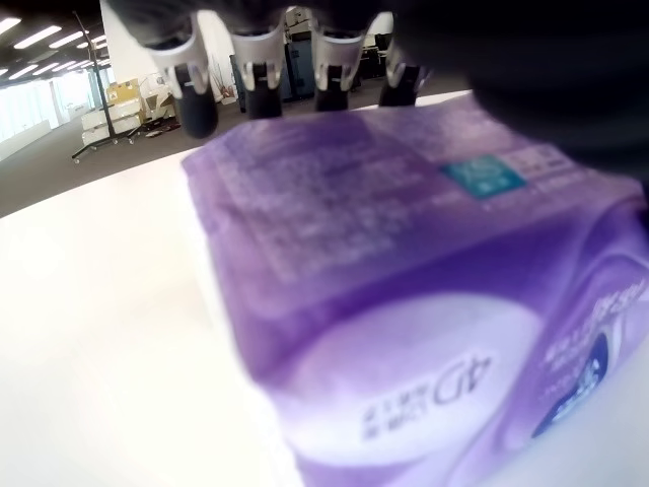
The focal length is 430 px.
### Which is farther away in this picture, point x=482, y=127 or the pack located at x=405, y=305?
point x=482, y=127

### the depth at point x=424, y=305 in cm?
4.3 cm

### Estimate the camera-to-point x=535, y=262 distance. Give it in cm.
4.7 cm

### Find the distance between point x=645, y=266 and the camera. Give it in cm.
6.1 cm

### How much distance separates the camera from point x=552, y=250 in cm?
4.8 cm

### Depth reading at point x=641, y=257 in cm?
5.8 cm

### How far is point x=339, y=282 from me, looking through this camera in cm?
4.4 cm

